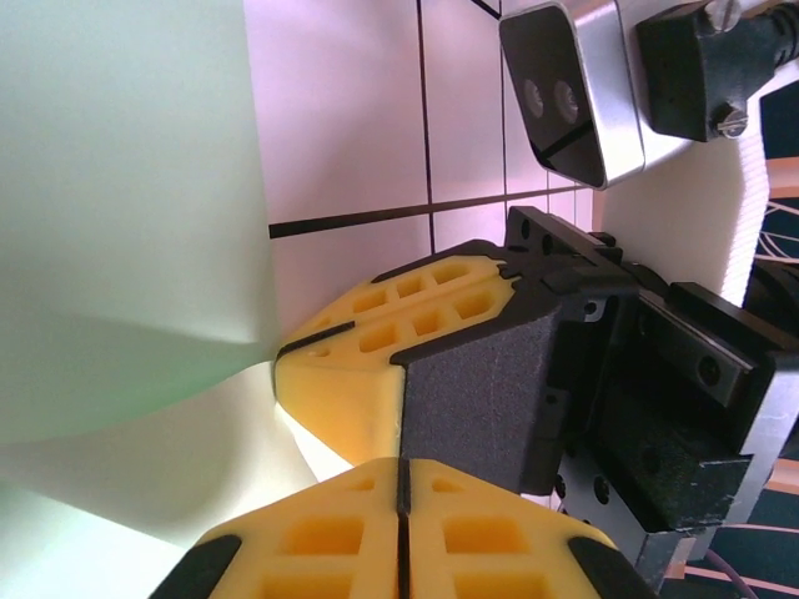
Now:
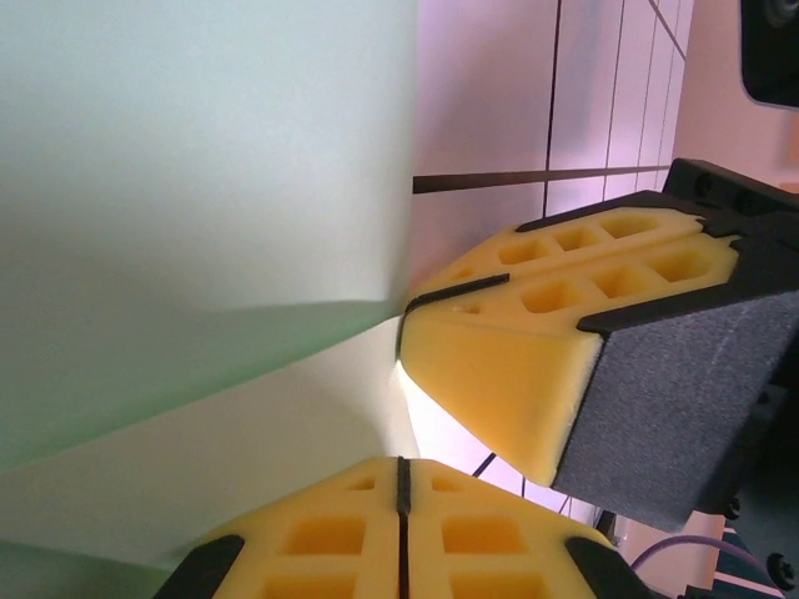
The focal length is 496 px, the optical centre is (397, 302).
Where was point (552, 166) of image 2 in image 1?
[436, 200]
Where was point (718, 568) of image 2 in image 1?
[688, 563]
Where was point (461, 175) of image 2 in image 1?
[332, 217]
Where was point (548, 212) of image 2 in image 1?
[439, 239]
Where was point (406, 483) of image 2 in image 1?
on the gripper
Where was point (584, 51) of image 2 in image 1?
[461, 100]
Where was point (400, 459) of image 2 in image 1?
on the gripper
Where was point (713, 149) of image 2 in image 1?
hidden
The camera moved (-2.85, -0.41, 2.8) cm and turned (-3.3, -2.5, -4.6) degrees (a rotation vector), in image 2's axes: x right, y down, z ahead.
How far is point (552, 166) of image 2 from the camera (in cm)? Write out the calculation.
Match in image 1: (436, 200)
Lens distortion: small
With the camera's turn undone = (436, 200) rotated by (3.3, 2.5, 4.6) degrees = (468, 174)
Disparity in x = 468 − 552 = -84 px
Pixels from centre = 468 − 397 = 71 px
Depth = (focal length × move right − pixels from centre × move ahead) ÷ disparity = (496 × (-2.85) − 71 × 2.8) ÷ (-84) = (-1413.6 − 198.8) ÷ (-84) = -1612.4 ÷ (-84) = 19.2 cm
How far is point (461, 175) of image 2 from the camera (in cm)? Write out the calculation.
Match in image 1: (332, 217)
Lens distortion: small
With the camera's turn undone = (332, 217) rotated by (3.3, 2.5, 4.6) degrees = (361, 184)
Disparity in x = 361 − 461 = -100 px
Pixels from centre = 361 − 397 = -36 px
Depth = (focal length × move right − pixels from centre × move ahead) ÷ disparity = (496 × (-2.85) − (-36) × 2.8) ÷ (-100) = (-1413.6 − (-100.8)) ÷ (-100) = -1312.8 ÷ (-100) = 13.1 cm
